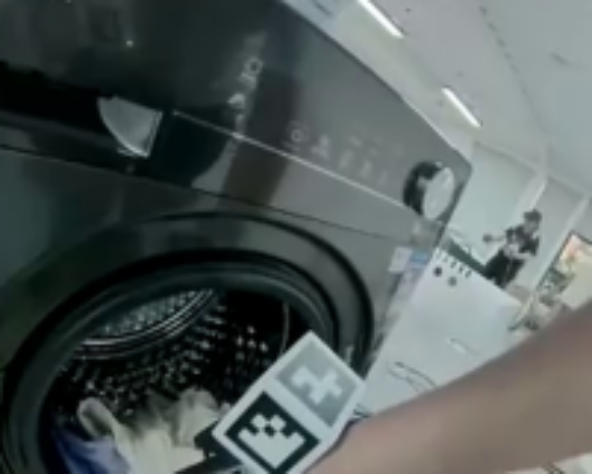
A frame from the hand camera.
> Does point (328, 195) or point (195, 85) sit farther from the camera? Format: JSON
{"value": "point (328, 195)"}
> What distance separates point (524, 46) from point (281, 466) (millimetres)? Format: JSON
{"value_mm": 3770}
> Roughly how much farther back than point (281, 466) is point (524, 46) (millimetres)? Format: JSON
{"value_mm": 2459}
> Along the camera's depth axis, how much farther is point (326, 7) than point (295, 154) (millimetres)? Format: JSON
{"value_mm": 95}
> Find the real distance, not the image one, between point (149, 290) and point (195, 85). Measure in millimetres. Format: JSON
{"value_mm": 141}
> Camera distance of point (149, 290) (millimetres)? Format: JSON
{"value_mm": 268}
